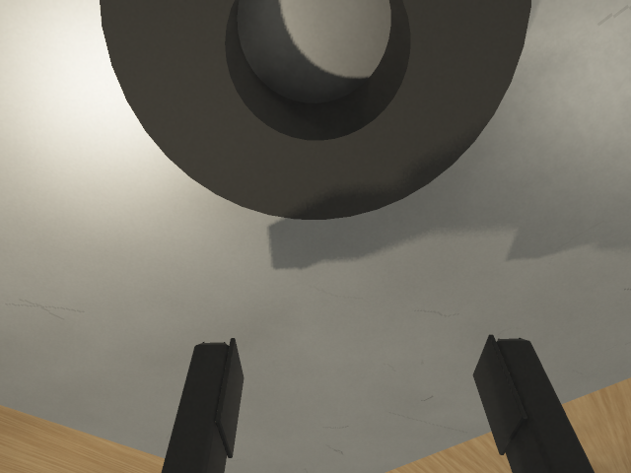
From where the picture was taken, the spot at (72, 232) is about 118 millimeters away.
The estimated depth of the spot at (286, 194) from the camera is 90 millimeters.
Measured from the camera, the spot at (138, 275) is 130 millimeters away.
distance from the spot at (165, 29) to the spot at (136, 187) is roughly 52 millimeters
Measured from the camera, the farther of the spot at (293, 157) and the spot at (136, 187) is the spot at (136, 187).
